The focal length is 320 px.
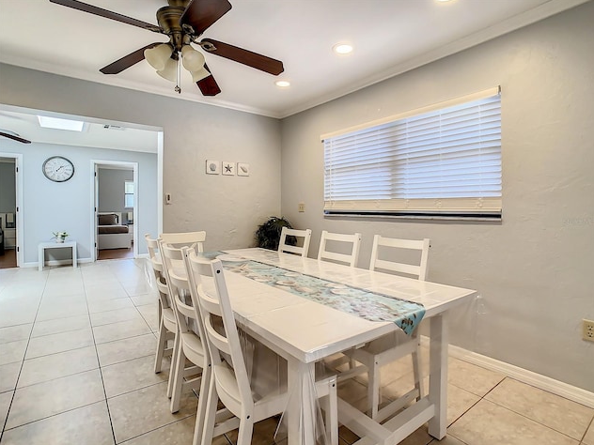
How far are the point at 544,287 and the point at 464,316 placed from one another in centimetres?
75

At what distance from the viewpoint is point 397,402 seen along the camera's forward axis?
166 cm

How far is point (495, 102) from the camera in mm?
2239

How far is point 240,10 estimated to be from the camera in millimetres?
2022

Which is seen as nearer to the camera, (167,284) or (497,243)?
(167,284)

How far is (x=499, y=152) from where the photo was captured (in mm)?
2227

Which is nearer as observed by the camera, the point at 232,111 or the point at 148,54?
the point at 148,54

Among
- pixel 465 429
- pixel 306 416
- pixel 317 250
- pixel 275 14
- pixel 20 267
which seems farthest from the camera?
pixel 20 267

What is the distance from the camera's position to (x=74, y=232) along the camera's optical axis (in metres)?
6.35

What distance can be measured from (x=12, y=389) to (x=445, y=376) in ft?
8.36

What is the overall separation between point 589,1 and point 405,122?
1.28 meters

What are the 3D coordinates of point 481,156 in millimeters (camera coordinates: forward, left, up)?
(2321, -1341, 481)

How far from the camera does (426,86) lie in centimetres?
265

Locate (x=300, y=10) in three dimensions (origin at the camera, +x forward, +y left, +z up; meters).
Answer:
(2.02, -0.02, 1.34)

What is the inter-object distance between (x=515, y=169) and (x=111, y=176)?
10192 mm

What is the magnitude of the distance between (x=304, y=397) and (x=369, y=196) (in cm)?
238

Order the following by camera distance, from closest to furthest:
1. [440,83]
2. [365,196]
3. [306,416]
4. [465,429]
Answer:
[306,416]
[465,429]
[440,83]
[365,196]

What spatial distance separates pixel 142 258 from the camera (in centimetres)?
690

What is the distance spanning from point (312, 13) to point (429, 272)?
2.11 m

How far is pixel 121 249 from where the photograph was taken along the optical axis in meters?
8.37

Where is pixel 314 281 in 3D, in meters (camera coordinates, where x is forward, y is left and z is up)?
(1.82, -0.10, -0.33)

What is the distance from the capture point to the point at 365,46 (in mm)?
2457

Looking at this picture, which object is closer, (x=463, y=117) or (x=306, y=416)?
(x=306, y=416)
